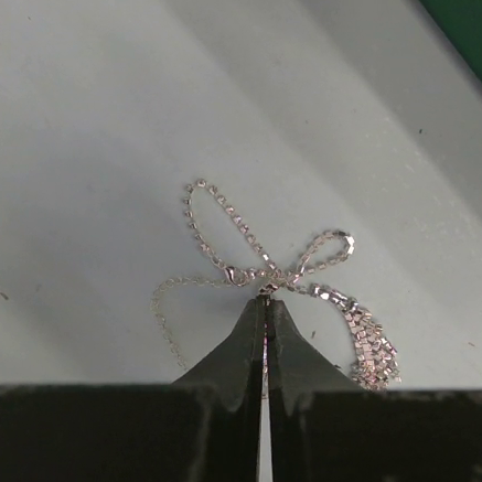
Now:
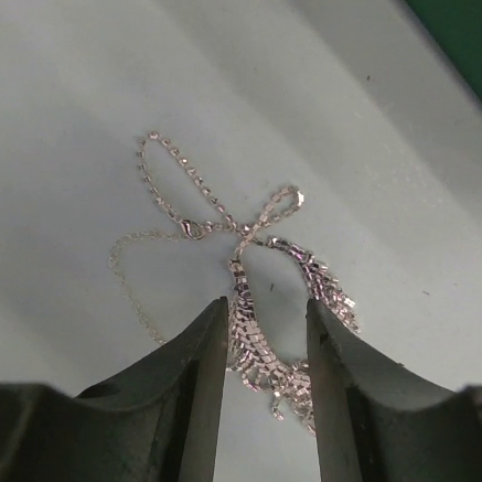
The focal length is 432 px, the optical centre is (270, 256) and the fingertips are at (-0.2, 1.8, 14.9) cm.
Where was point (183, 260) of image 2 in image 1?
[225, 306]
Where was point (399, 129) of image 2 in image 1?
[451, 182]
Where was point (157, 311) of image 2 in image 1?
[195, 354]
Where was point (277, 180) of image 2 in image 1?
[323, 227]
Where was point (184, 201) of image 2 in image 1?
[229, 248]
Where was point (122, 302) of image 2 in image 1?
[162, 344]
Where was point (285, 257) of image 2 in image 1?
[328, 305]
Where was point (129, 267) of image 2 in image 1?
[170, 310]
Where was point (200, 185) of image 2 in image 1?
[245, 233]
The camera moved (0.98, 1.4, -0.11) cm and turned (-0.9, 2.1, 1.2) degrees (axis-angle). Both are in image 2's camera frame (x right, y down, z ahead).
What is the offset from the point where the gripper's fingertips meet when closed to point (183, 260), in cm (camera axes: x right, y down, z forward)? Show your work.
In image 1: (225, 306)
Lens distortion: small
Corrected for the turn = (225, 306) rotated by (0.9, -2.1, -1.2) degrees = (210, 300)
Disparity in y = 300 - 260 = 40 px
Pixels from centre = 300 - 256 = 44 px
Depth = (focal length * move down - pixels from centre * move ahead) / disparity = (432 * 1.4 - 44 * (-0.11)) / 40 = (604.8 - (-4.84)) / 40 = 609.64 / 40 = 15.2 cm
Right of the camera = (x - centre x) * depth / focal length = (183 - 270) * 15.2 / 432 = -3.1 cm
Down from the camera = (y - centre y) * depth / focal length = (260 - 256) * 15.2 / 432 = 0.1 cm
Offset = (right, down, depth) - fingertips = (-3.1, 0.1, 15.2) - (-0.2, 1.8, 14.9) = (-2.9, -1.7, 0.3) cm
Between the fingers? maybe
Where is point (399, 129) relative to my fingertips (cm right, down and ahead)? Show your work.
In image 1: (451, 182)
Lens distortion: small
Corrected for the turn = (451, 182) rotated by (0.9, -2.1, -1.2) degrees = (432, 173)
Disparity in y = 173 - 129 = 44 px
Pixels from centre = 173 - 256 = -83 px
Depth = (focal length * move down - pixels from centre * move ahead) / disparity = (432 * 1.4 - (-83) * (-0.11)) / 44 = (604.8 - 9.13) / 44 = 595.67 / 44 = 13.5 cm
Right of the camera = (x - centre x) * depth / focal length = (399 - 270) * 13.5 / 432 = 4.0 cm
Down from the camera = (y - centre y) * depth / focal length = (129 - 256) * 13.5 / 432 = -4.0 cm
Offset = (right, down, depth) - fingertips = (4.0, -4.0, 13.5) - (-0.2, 1.8, 14.9) = (4.2, -5.8, -1.4) cm
Between the fingers? no
